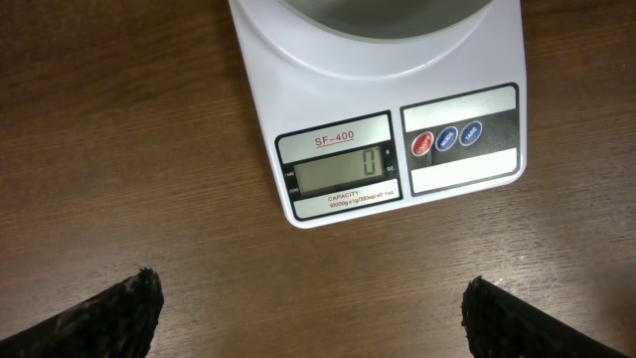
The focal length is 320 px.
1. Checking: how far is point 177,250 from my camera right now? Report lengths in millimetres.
I'd estimate 223 millimetres.
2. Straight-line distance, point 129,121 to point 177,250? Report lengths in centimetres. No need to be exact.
Roughly 9 centimetres.
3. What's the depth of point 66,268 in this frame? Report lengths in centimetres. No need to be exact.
It's about 23 centimetres away.
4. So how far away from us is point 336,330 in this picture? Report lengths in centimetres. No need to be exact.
24 centimetres.
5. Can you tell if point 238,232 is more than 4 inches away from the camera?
yep
